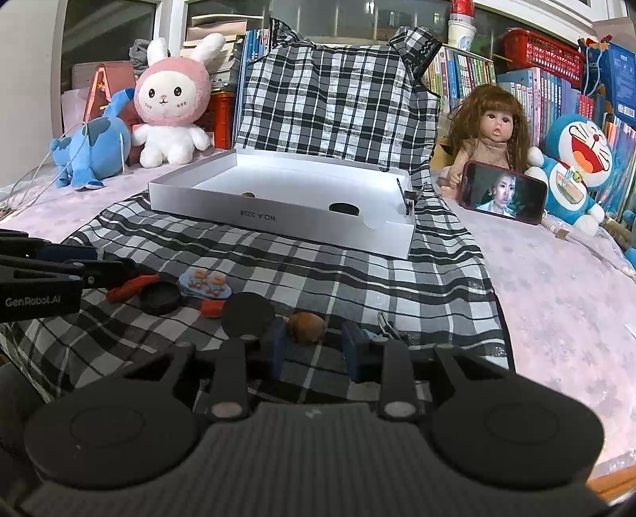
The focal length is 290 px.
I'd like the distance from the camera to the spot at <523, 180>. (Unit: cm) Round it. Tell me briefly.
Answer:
40 cm, roughly.
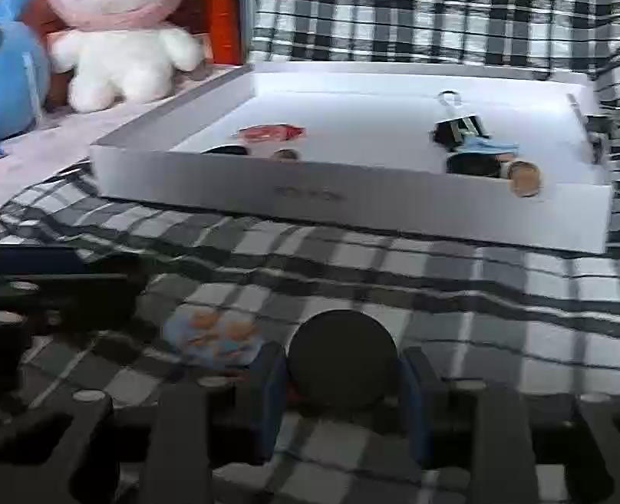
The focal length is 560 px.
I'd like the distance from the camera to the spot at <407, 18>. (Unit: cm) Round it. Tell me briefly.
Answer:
53 cm, roughly.
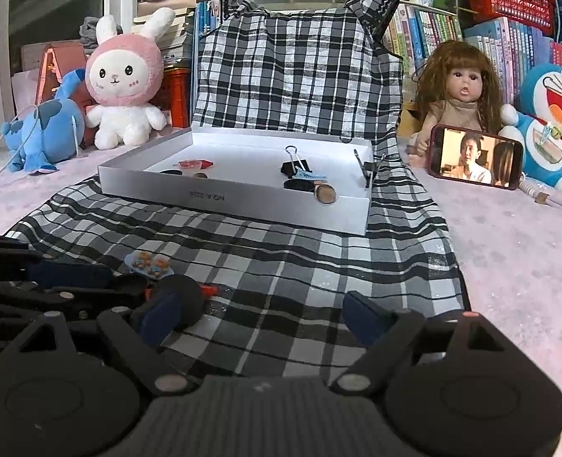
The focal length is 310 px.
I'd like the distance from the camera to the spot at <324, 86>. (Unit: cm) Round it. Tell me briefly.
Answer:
54 cm, roughly.
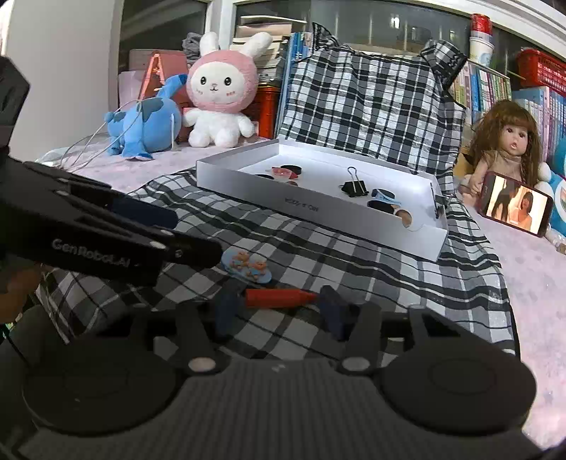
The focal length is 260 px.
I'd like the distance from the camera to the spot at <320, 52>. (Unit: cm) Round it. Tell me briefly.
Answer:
51 cm, roughly.
